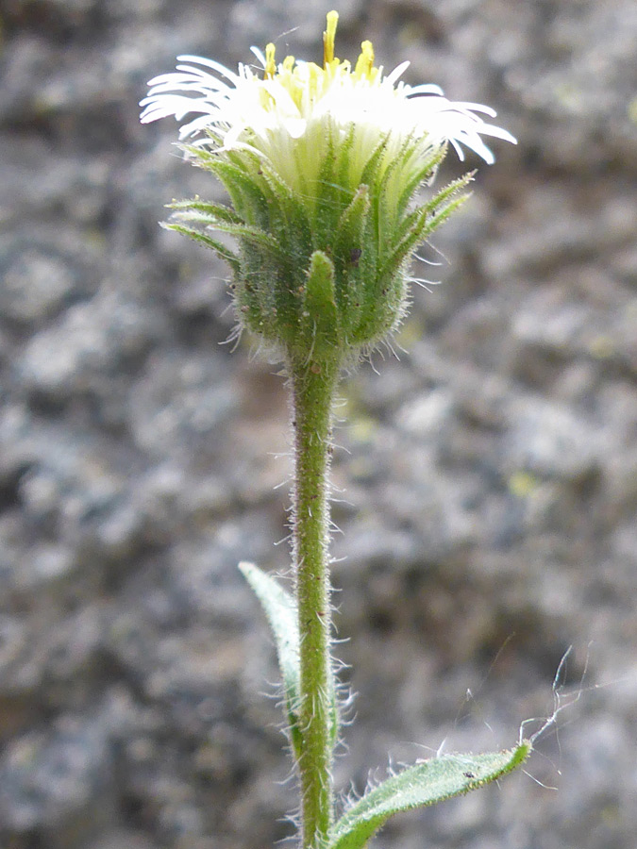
Q1. Please report the distance between the lens and the white daisy flower located at (316, 184).
A: 7.1 in
B: 14.1 in
C: 3.6 in
D: 1.8 in
A1. D

Q2. Camera distance of the yellow disc floret located at (329, 40)?
A: 0.9 in
B: 2.0 in
A2. B

Q3. I want to know how far the lanceolate green leaf located at (282, 636) is from the camera.
A: 7.2 in
B: 13.1 in
C: 2.2 in
D: 3.9 in
A3. C

Q4. If you stretched a string from the yellow disc floret located at (329, 40) straight to the lanceolate green leaf located at (282, 636), how long would it be, in inches?
A4. 1.1 in

